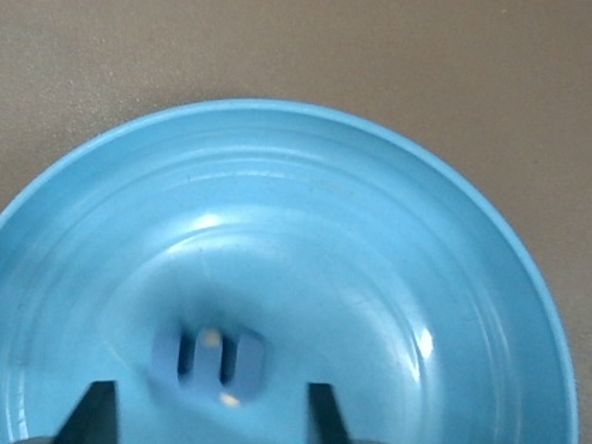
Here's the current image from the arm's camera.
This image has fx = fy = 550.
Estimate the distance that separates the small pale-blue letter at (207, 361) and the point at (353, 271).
5.7 cm
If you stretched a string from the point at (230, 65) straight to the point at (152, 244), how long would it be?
6.7 cm
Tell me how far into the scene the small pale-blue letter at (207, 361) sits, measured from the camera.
17.8 cm
